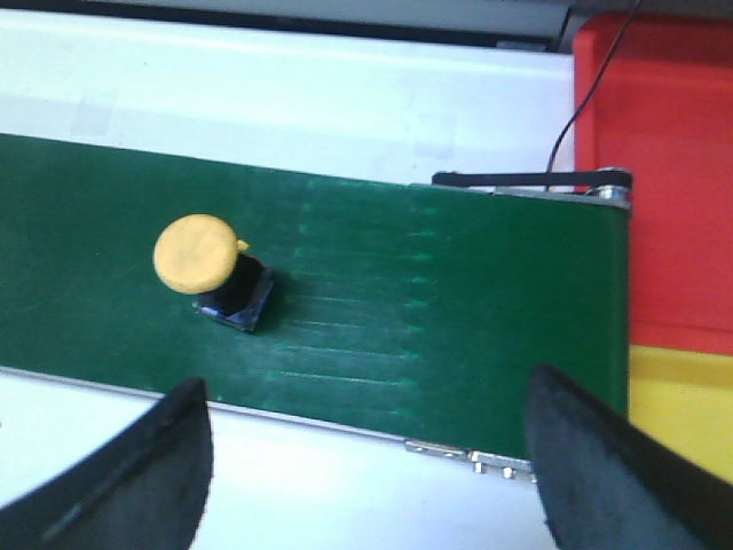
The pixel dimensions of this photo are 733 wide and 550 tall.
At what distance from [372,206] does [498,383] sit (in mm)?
123

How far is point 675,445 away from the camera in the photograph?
34.3cm

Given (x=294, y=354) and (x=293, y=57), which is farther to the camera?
(x=293, y=57)

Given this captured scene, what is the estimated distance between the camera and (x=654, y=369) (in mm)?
348

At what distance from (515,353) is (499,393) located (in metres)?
0.023

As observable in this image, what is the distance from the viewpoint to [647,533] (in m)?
0.070

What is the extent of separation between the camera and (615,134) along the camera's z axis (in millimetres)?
422

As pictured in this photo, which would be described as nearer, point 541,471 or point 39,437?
point 541,471

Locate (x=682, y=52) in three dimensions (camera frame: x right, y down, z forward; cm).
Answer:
(24.1, -15.8, 42.9)

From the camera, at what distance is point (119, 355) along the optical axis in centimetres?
31.6

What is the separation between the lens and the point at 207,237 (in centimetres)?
24.3

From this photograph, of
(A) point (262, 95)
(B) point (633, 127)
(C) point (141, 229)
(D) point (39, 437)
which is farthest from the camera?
(A) point (262, 95)

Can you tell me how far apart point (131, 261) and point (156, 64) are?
22.2 cm

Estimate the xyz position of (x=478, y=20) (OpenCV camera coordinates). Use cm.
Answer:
(9.1, -19.0, 44.7)

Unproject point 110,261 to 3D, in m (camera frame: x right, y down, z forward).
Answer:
(-0.149, 0.000, 0.336)

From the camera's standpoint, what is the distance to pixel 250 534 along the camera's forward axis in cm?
34.5

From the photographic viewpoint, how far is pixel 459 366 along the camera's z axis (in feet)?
0.992

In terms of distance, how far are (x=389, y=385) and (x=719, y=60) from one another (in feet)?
1.178

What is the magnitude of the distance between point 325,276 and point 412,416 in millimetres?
91

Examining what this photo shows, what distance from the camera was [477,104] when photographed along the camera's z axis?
0.442m

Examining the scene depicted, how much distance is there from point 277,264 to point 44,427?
7.97 inches

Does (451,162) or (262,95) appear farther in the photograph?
(262,95)

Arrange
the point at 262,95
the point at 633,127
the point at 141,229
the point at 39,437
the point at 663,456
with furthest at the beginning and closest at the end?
1. the point at 262,95
2. the point at 633,127
3. the point at 39,437
4. the point at 141,229
5. the point at 663,456
